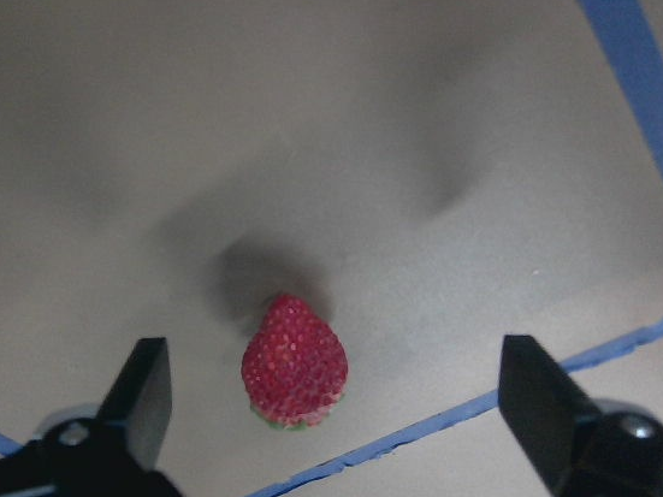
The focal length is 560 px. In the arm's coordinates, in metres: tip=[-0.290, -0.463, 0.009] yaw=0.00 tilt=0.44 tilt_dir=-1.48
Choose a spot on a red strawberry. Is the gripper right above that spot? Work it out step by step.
Red strawberry: pixel (295, 359)
Going straight down, the gripper lands at: (332, 352)
Offset right in the picture ≈ -0.010 m
Offset up in the picture ≈ 0.002 m
Picture right, in the arm's axes = (cos(yaw), sin(yaw)) = (cos(0.00), sin(0.00)) = (1.000, 0.000)
Picture up, in the arm's axes = (-sin(yaw), cos(yaw)) = (0.000, 1.000)
Move = offset right * picture right + offset up * picture up = -0.010 * (1.000, 0.000) + 0.002 * (0.000, 1.000) = (-0.010, 0.002) m
New position = tip + move = (-0.290, -0.463) + (-0.010, 0.002) = (-0.300, -0.461) m
Distance to move = sqrt((-0.010)^2 + 0.002^2) = 0.010 m
Lined up (within 0.02 m)? 0.010 < 0.02, so yes
